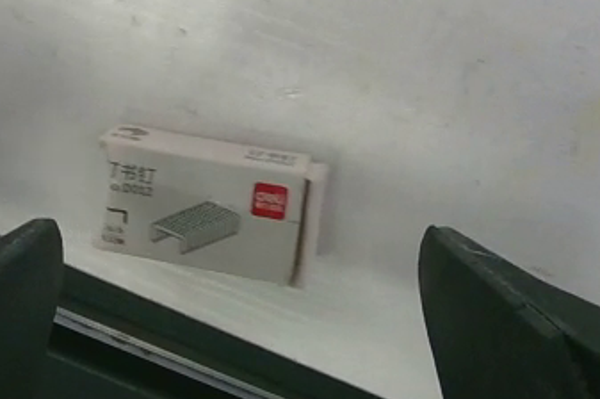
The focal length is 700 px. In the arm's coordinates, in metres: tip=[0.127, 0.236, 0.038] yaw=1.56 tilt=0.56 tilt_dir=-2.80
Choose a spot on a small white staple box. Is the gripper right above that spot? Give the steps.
Small white staple box: at (191, 200)
Where the gripper would land: (258, 198)
Gap right in the image ~ -0.016 m
Gap up in the image ~ -0.002 m
Image right, in the arm's axes = (cos(yaw), sin(yaw)) = (cos(1.56), sin(1.56)) = (0.011, 1.000)
Image up, in the arm's axes = (-sin(yaw), cos(yaw)) = (-1.000, 0.011)
Move = gap right * image right + gap up * image up = -0.016 * (0.011, 1.000) + (-0.002) * (-1.000, 0.011) = (0.002, -0.016) m
Target = tip + move = (0.127, 0.236) + (0.002, -0.016) = (0.129, 0.220) m
Distance to move = sqrt(0.002**2 + (-0.016)**2) = 0.016 m
Lined up (within 0.02 m)? 0.016 < 0.02, so yes
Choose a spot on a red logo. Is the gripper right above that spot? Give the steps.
Red logo: at (269, 196)
Where the gripper would land: (258, 198)
Gap right in the image ~ 0.003 m
Gap up in the image ~ 0.000 m
Image right, in the arm's axes = (cos(yaw), sin(yaw)) = (cos(1.56), sin(1.56)) = (0.011, 1.000)
Image up, in the arm's axes = (-sin(yaw), cos(yaw)) = (-1.000, 0.011)
Move = gap right * image right + gap up * image up = 0.003 * (0.011, 1.000) + 0.000 * (-1.000, 0.011) = (0.000, 0.003) m
Target = tip + move = (0.127, 0.236) + (0.000, 0.003) = (0.127, 0.239) m
Distance to move = sqrt(0.000**2 + 0.003**2) = 0.003 m
Lined up (within 0.02 m)? 0.003 < 0.02, so yes
